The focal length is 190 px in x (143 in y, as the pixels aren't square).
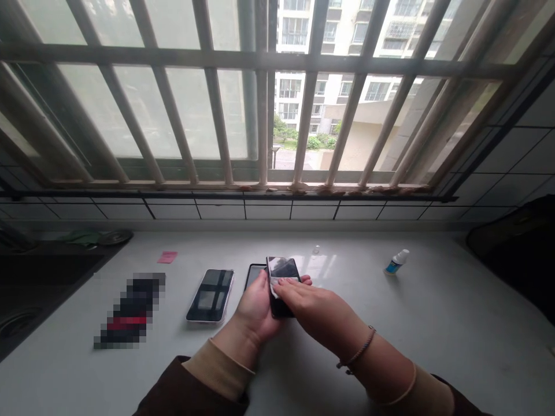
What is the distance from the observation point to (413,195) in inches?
23.14

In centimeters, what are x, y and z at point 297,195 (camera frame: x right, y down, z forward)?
(6.1, -5.1, 56.9)

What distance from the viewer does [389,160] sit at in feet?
2.581

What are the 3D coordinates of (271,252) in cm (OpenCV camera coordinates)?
(-1.8, 17.8, 55.3)

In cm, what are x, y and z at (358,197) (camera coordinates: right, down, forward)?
(25.4, -4.5, 58.5)

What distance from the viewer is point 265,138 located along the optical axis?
18.48 inches

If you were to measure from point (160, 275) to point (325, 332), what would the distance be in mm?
399

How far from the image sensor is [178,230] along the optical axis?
0.644m

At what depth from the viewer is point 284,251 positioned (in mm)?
554

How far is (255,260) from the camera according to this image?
1.698 ft

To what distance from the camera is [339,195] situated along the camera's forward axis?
58.0 centimetres

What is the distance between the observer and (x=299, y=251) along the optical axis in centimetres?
55.8

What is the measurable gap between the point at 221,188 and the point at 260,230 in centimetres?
22.8

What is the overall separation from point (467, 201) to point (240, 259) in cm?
75.6

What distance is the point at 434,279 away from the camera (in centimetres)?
47.6
